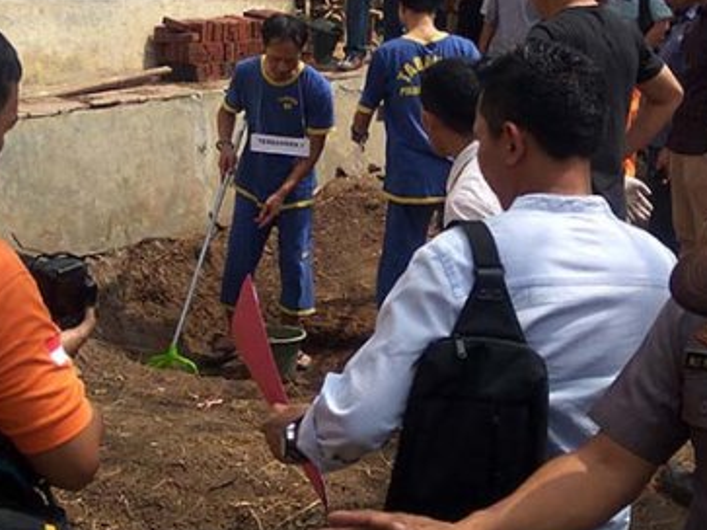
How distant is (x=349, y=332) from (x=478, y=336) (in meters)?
5.40

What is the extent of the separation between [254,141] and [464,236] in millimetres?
4604

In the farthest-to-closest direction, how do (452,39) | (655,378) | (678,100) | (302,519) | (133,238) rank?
1. (133,238)
2. (452,39)
3. (678,100)
4. (302,519)
5. (655,378)

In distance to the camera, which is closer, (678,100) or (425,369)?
(425,369)

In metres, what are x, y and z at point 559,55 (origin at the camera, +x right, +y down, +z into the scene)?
(0.39, -0.40, 2.39)

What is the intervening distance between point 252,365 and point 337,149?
6.95m

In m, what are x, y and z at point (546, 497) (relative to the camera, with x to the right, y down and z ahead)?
(0.30, 0.36, 2.01)

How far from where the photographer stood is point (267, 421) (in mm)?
2407

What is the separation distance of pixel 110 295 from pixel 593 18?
12.3 ft

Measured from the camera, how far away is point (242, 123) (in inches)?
309

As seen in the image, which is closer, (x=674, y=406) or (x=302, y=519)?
(x=674, y=406)

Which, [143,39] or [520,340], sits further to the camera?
[143,39]

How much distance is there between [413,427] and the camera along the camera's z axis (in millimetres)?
2169

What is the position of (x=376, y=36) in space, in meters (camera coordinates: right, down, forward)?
(0.21, -2.03, 11.27)

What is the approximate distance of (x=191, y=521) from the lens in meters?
4.53

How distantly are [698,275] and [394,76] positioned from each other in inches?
197

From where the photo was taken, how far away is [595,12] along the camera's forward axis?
16.2 feet

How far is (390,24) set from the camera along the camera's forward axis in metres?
10.3

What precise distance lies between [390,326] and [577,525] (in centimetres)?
45

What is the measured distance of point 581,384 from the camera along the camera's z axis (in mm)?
2247

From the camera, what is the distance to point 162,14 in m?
8.42

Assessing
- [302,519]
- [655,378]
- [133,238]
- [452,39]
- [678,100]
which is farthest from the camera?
[133,238]

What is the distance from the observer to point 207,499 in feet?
15.3
